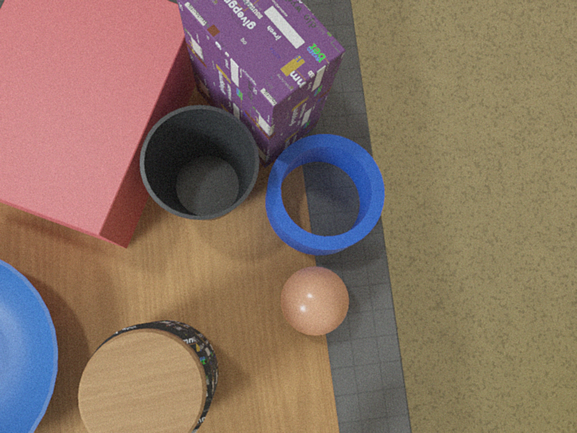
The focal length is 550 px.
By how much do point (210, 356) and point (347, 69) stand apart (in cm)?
29.3

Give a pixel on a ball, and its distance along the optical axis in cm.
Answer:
[314,301], 42.9 cm

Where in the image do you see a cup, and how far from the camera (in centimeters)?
(199, 162), 49.3 centimeters

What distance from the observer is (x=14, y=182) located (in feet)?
1.278

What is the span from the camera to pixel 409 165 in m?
1.330

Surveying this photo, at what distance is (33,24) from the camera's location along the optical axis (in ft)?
1.344

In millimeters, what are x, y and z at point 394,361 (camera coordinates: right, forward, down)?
(94, 483, 127)

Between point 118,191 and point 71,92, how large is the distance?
0.082 metres

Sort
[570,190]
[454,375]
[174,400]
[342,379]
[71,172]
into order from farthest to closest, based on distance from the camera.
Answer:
[570,190]
[454,375]
[342,379]
[71,172]
[174,400]

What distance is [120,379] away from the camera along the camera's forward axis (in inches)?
14.09

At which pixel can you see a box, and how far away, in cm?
[262, 65], 35.1 cm

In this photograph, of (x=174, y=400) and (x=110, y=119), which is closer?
(x=174, y=400)

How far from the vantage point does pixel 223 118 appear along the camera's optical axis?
16.63 inches

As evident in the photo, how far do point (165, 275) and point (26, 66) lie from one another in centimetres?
19.8

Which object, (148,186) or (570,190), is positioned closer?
(148,186)

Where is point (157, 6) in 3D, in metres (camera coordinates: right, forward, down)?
(-0.100, 0.420, -0.161)

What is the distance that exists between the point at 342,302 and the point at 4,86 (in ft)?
0.989

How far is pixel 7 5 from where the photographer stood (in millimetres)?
411

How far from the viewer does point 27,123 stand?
397 mm

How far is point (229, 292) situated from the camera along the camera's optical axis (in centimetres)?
48.0
